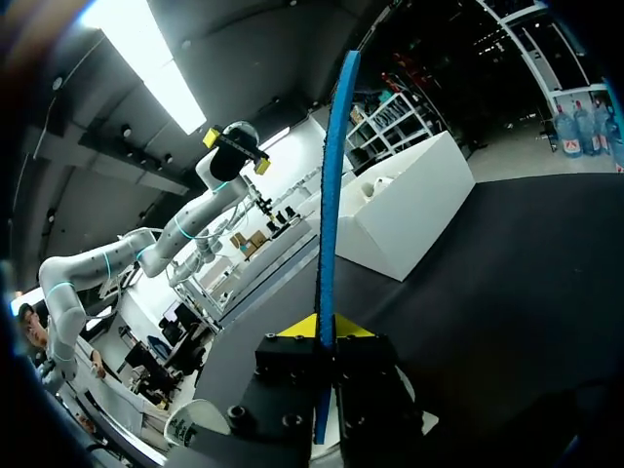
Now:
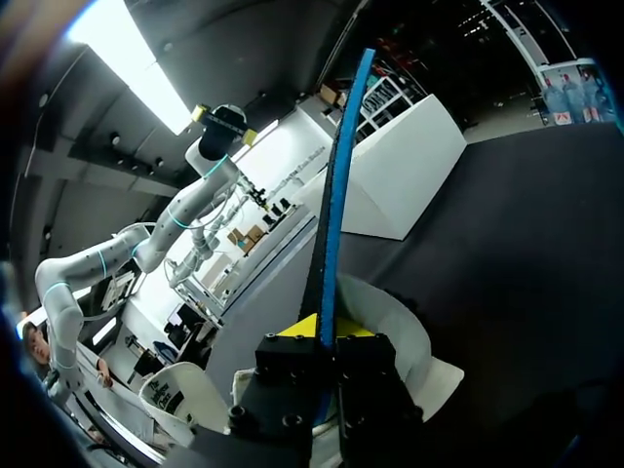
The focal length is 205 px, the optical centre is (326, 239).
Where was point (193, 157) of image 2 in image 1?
[203, 171]
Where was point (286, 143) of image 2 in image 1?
[295, 151]
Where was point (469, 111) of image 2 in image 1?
[479, 131]
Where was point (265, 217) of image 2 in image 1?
[269, 224]
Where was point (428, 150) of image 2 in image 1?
[436, 191]
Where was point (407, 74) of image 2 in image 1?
[420, 91]
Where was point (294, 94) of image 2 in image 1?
[308, 102]
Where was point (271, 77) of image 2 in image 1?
[286, 84]
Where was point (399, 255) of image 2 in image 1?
[396, 298]
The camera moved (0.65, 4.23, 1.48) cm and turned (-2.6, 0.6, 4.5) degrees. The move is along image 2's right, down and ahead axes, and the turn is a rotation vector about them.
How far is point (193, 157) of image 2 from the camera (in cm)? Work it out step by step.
Same point in image 1: (203, 171)
Lens distortion: too large to triangulate
Depth ≈ 43.2 cm
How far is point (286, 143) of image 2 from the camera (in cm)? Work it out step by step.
Same point in image 1: (295, 151)
Lens distortion: too large to triangulate
Depth ≈ 436.1 cm
